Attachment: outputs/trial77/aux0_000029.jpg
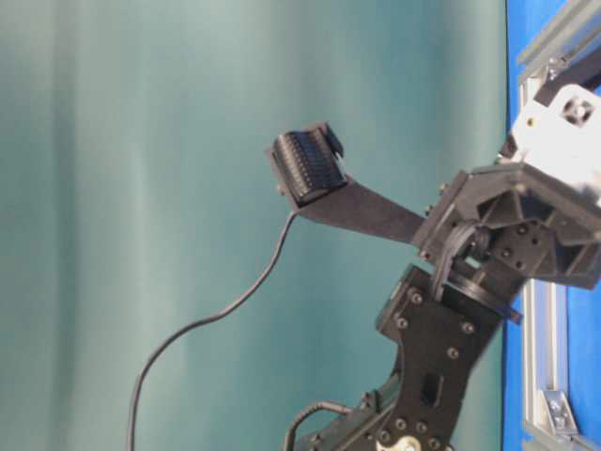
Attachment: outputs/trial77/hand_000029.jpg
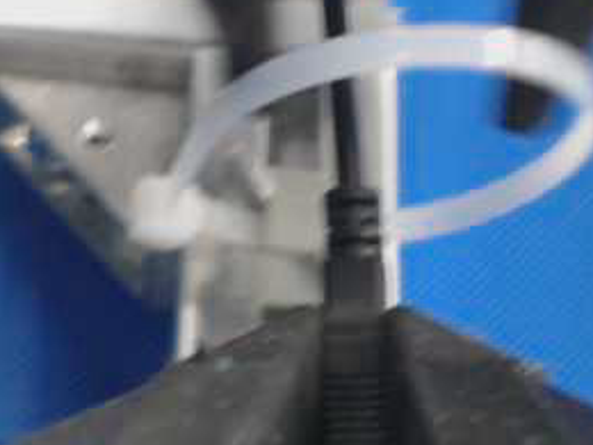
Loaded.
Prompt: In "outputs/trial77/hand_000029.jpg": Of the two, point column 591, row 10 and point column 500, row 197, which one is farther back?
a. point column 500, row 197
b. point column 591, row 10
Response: a

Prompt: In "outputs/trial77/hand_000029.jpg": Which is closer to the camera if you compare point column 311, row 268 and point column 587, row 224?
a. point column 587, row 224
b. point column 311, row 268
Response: b

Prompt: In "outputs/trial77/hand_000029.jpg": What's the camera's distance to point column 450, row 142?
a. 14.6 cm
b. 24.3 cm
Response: b

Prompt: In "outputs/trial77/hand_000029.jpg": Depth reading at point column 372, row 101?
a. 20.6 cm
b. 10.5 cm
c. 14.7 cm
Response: a

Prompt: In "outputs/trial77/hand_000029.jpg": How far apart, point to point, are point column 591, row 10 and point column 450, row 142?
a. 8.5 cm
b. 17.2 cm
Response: a

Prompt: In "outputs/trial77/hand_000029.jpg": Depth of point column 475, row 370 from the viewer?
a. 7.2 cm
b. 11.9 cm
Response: b

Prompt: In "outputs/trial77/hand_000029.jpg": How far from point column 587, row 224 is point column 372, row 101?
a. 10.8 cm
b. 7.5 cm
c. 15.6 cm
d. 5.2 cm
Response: d

